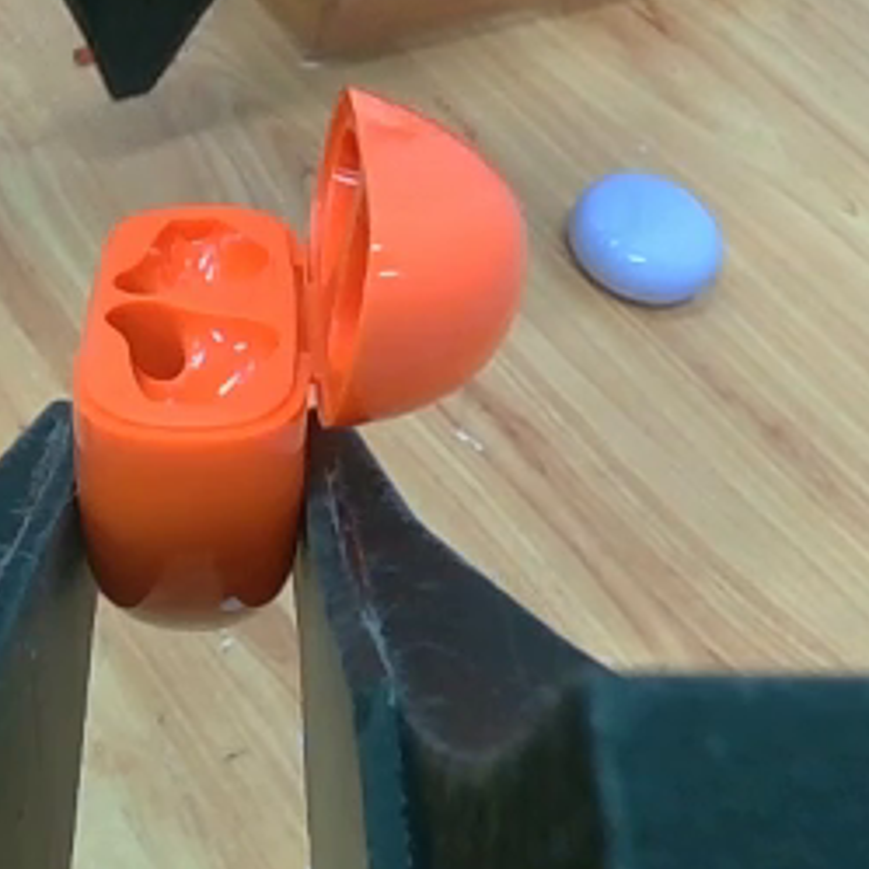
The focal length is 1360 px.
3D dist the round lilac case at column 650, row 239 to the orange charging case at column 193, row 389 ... 34 centimeters
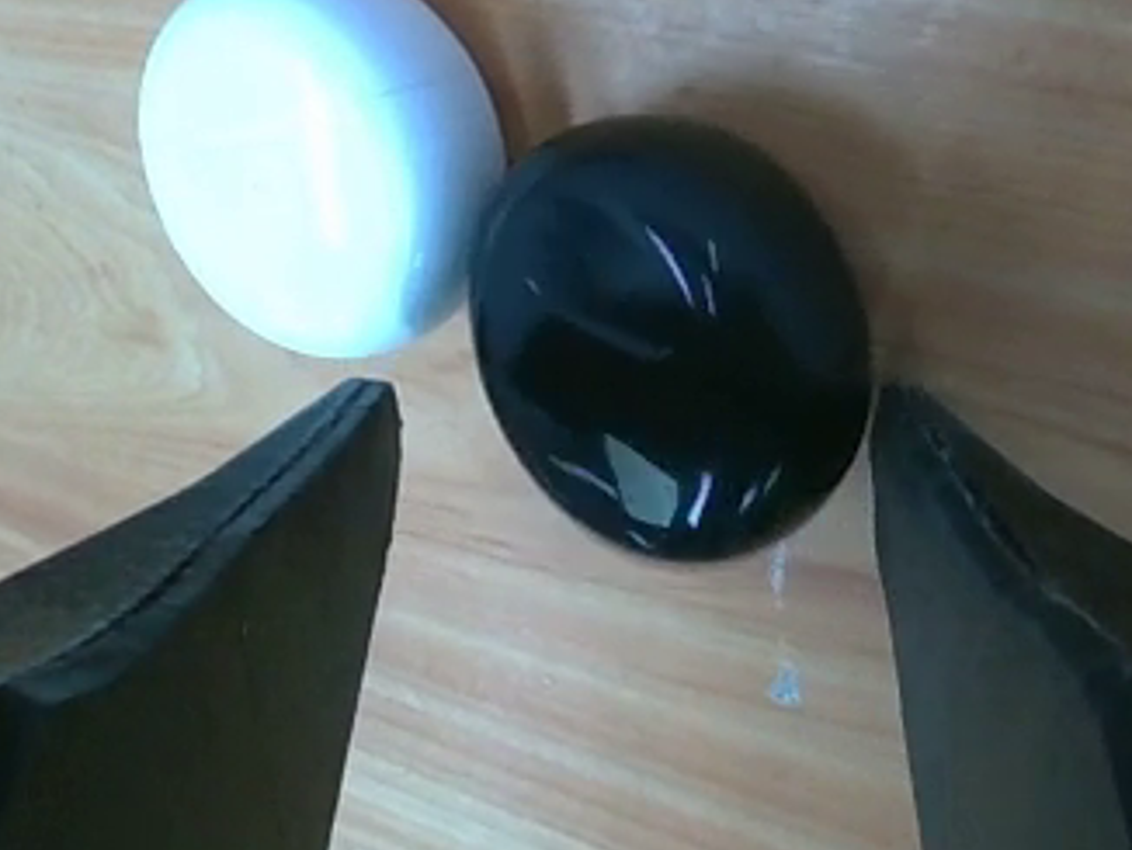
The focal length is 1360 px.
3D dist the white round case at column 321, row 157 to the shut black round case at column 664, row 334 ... 5 centimeters
